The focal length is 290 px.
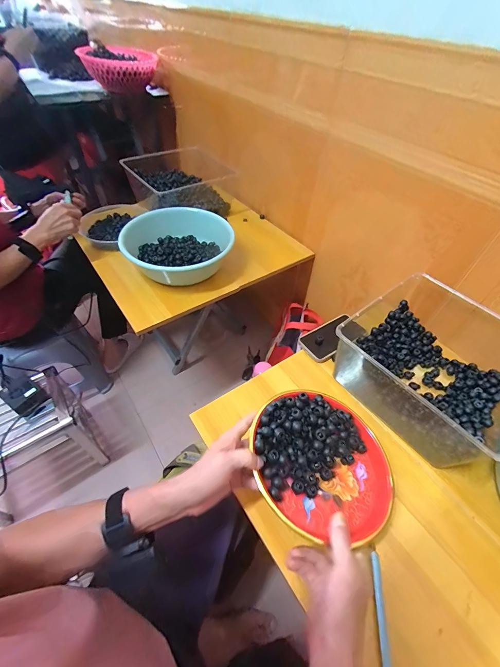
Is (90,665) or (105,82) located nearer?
(90,665)

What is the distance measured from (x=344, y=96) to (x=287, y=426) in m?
0.685

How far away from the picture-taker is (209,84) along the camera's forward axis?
1.000 m

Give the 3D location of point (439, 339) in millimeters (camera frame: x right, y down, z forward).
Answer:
(425, 14, 656)

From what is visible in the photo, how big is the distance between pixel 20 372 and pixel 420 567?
36.55 inches

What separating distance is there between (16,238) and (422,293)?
892 mm

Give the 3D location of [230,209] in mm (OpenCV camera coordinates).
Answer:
(-66, -422, 995)

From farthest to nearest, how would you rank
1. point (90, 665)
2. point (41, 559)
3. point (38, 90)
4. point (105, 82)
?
point (105, 82) → point (38, 90) → point (41, 559) → point (90, 665)

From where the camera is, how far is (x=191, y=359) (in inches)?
46.43

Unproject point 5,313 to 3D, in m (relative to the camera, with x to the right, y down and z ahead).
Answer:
(-0.580, -0.048, 0.694)

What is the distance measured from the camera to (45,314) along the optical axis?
0.753 m

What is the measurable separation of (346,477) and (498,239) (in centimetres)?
48.5

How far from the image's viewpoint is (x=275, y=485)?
1.282ft

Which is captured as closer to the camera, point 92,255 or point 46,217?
point 46,217

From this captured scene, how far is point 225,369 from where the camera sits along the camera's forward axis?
117.9 cm

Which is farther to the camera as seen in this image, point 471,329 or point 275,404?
point 471,329

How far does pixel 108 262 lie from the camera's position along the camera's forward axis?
793 millimetres

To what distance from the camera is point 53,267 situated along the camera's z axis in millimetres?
819

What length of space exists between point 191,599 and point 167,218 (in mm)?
831

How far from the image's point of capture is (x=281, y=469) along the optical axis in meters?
0.410

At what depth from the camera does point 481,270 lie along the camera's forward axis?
55.4 cm

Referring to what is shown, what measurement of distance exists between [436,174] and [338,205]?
0.263m

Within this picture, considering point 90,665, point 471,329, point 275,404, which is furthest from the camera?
point 471,329
